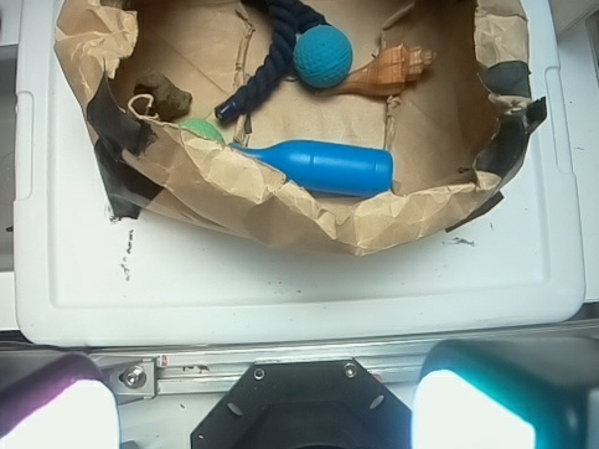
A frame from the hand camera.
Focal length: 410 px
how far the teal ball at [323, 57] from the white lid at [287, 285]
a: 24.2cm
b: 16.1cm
b

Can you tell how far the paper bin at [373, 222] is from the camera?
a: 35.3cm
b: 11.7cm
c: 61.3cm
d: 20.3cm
d

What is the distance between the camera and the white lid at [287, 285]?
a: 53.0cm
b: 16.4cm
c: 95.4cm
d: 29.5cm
d

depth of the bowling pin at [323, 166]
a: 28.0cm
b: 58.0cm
a

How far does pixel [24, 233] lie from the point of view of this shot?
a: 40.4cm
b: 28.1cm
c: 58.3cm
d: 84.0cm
b

